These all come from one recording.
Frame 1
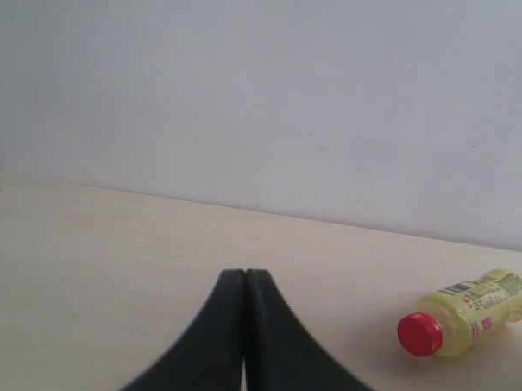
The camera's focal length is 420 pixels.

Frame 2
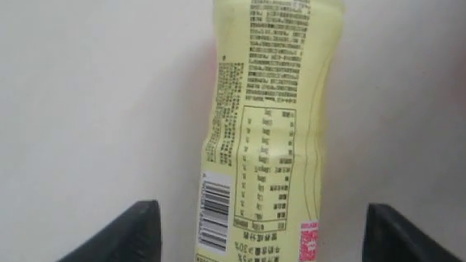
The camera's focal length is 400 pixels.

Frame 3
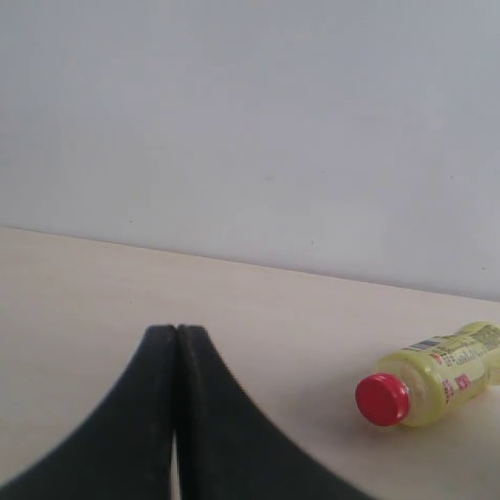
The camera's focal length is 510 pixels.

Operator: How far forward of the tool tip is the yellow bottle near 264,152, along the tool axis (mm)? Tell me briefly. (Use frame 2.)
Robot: Close to 60 mm.
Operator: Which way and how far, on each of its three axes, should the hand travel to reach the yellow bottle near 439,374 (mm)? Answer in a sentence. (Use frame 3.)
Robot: Travel 220 mm to the right, 197 mm down and 263 mm forward.
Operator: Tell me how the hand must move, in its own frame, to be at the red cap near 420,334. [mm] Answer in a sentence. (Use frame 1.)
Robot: You'd move 172 mm to the right, 212 mm down and 245 mm forward.
